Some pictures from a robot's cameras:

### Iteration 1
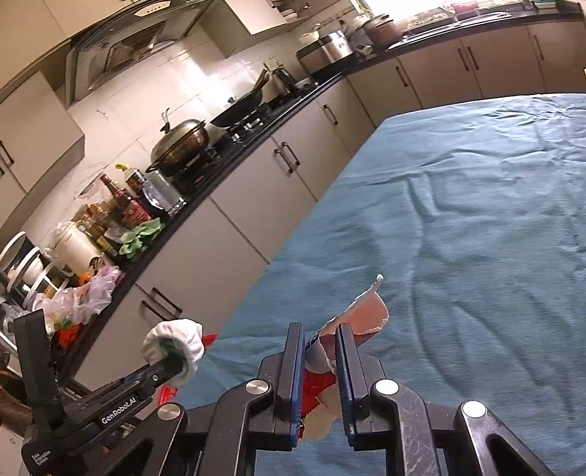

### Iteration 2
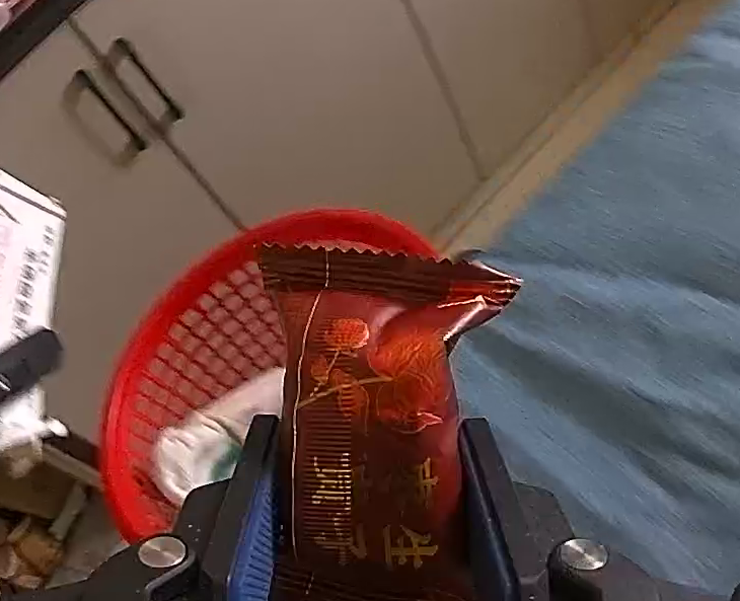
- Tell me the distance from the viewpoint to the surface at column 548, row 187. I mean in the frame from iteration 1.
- Close to 8.2in.
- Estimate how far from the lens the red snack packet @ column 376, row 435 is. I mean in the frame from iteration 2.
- Close to 3.9in.
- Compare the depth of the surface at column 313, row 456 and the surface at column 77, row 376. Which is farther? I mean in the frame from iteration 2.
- The surface at column 77, row 376 is the farther one.
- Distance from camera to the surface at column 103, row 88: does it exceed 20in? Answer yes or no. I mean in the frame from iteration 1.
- Yes.
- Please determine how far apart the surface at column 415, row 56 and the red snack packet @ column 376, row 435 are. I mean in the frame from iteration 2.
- ~34.6in
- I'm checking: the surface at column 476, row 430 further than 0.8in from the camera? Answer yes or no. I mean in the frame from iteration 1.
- Yes.
